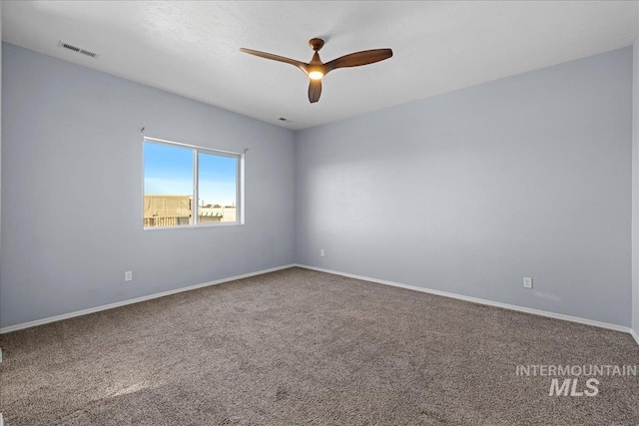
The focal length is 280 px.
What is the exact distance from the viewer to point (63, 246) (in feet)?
9.86

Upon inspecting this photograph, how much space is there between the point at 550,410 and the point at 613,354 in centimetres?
119

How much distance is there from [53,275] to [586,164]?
563 centimetres

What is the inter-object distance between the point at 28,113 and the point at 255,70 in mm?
2279

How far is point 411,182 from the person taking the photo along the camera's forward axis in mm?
4168

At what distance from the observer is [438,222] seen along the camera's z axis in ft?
12.8

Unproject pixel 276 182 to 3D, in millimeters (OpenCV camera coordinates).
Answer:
(-825, -588, 5371)

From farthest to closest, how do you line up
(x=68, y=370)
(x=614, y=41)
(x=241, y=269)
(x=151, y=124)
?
(x=241, y=269), (x=151, y=124), (x=614, y=41), (x=68, y=370)

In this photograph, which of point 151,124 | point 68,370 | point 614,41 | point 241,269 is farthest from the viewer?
point 241,269

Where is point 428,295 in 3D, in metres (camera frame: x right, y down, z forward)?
(1.48, 1.12, 3.84)

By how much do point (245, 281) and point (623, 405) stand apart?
4123mm

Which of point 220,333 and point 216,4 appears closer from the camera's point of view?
point 216,4

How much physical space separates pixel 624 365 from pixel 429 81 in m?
3.20

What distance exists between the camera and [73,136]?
121 inches

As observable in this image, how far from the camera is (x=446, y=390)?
71.3 inches

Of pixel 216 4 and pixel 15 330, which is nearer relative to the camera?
pixel 216 4

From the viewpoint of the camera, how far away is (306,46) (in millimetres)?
2711

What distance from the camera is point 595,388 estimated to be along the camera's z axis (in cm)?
183

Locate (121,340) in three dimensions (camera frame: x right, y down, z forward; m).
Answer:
(-1.76, 1.13, 2.51)

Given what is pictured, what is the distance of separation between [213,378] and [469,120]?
3.94 meters

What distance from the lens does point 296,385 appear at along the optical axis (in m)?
1.87

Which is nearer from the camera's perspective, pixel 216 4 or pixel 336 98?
pixel 216 4

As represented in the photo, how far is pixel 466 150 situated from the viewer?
3.68 metres
